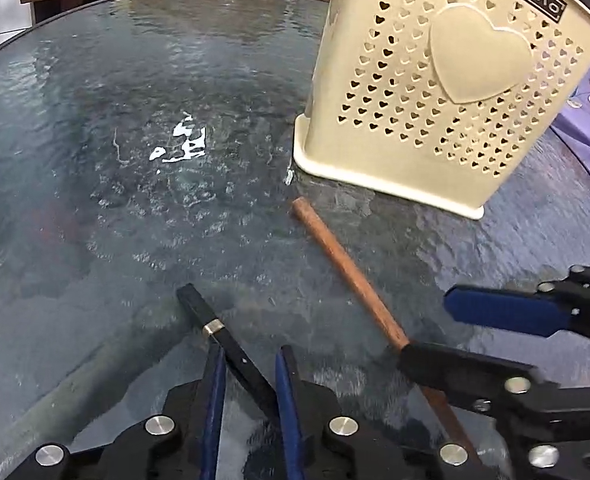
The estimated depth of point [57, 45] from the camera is 10in.
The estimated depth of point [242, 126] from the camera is 9in.
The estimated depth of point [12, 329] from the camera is 4in.
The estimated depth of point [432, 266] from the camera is 7in.
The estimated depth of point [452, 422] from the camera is 5in.
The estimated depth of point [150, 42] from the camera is 11in.
